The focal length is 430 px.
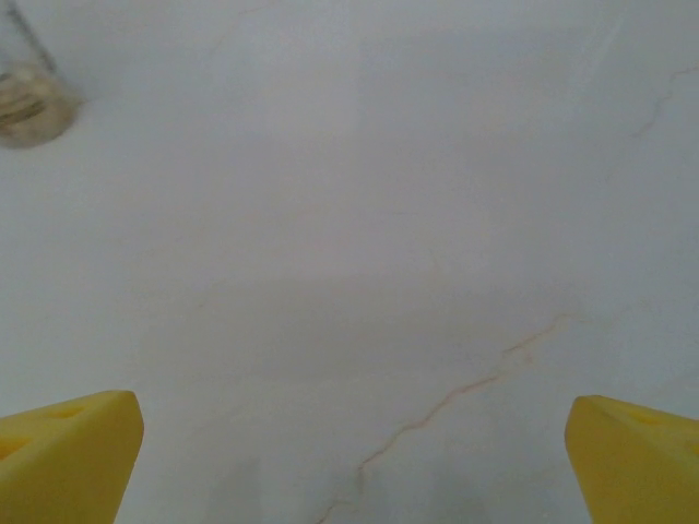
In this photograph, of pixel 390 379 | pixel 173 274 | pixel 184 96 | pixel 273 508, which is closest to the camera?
pixel 273 508

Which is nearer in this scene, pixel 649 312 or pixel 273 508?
pixel 273 508

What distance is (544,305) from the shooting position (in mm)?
181

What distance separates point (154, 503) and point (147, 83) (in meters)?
0.219

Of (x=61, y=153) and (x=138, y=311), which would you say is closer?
(x=138, y=311)

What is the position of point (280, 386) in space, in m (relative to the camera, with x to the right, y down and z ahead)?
(-0.026, 0.048, 0.164)

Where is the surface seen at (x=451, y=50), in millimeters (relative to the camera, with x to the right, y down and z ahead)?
(64, -130, 263)

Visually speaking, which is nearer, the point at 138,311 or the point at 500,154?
the point at 138,311

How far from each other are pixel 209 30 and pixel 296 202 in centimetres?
15.0

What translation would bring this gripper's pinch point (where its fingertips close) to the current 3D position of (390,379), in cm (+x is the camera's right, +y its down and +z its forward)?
(1.5, 1.2, 7.2)

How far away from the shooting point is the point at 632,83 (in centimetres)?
25.0

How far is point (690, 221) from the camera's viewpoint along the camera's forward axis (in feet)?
0.665

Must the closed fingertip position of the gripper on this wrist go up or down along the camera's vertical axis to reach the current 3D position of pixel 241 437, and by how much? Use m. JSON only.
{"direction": "down", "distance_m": 0.030}

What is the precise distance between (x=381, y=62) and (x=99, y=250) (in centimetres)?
18.7

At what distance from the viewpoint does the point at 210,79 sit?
0.249 m

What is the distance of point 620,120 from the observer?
235mm

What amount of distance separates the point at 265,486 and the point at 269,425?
2.0 cm

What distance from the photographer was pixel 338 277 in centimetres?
18.7

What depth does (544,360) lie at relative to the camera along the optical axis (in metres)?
0.169

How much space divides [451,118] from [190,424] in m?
0.196

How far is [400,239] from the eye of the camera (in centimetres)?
19.7

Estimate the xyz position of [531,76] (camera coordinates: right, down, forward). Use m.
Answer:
(0.109, -0.110, 0.252)

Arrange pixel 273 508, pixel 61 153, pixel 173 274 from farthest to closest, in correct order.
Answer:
pixel 61 153 → pixel 173 274 → pixel 273 508

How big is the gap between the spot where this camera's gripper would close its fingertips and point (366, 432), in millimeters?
69

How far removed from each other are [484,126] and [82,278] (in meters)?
0.212

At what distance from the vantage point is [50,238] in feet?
0.643

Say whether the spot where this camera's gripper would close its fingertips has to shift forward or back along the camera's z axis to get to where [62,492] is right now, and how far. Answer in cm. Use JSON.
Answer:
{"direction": "back", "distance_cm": 2.2}
